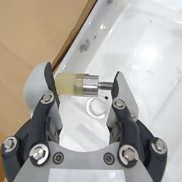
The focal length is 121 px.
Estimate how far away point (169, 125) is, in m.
0.23
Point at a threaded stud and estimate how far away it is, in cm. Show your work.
Pixel: (67, 86)
Endpoints: (83, 96), (84, 73)
Size in the image = √((84 − 83)² + (96 − 73)²) = 23 px
Physical size ≈ 2.5 cm
Depth = focal length × physical size / size in the image = 121 × 2.5 / 23 = 13.2 cm
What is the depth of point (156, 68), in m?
0.24
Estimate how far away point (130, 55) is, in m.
0.26
